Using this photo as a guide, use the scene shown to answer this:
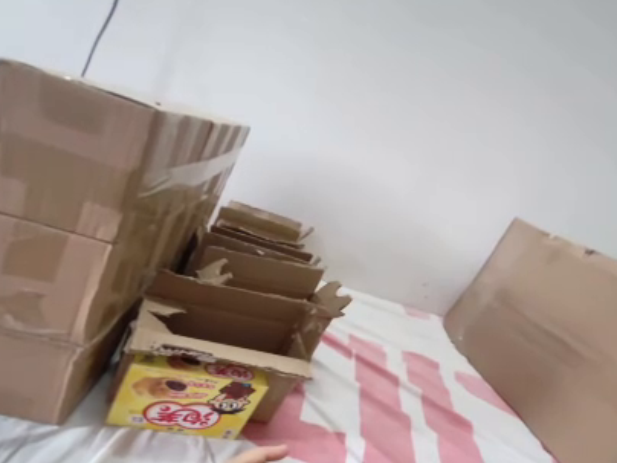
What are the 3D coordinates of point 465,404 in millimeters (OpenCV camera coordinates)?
(302, 432, 833)

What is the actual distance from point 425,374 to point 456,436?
221 mm

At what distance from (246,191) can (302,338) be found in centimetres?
83.0

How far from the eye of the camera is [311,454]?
543 mm

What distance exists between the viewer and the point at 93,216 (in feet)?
1.328

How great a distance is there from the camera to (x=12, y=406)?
46.9 cm

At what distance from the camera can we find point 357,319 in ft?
3.739

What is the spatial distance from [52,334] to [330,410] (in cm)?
42.3

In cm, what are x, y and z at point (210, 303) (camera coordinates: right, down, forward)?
(-12.7, 12.5, 61.5)

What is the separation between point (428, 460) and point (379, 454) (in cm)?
8.3

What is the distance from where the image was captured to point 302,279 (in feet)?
2.643

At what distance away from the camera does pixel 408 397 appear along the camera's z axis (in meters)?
0.781

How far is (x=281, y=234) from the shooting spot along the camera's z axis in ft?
3.717

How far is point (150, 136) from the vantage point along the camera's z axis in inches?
15.34

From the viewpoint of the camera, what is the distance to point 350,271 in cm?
140.4

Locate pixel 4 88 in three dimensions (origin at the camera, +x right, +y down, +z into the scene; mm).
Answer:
(-208, -123, 374)
